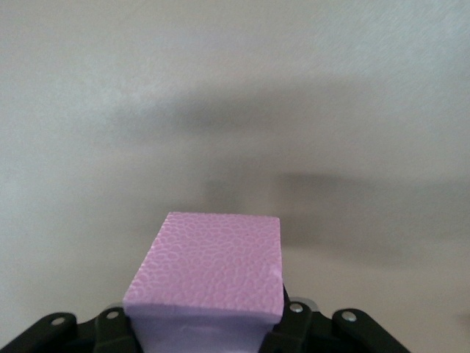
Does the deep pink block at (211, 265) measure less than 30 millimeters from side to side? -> no
